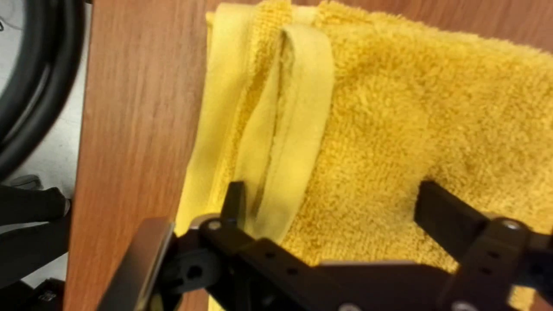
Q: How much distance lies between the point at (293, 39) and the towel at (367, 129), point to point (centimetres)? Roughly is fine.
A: 5 cm
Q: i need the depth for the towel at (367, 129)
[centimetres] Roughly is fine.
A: 15 cm
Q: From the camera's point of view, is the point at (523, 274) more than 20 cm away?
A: nope
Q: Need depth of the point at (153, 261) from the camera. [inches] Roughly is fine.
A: 4 in
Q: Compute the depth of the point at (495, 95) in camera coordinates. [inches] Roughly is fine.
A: 6 in
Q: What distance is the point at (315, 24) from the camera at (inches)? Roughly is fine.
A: 6 in
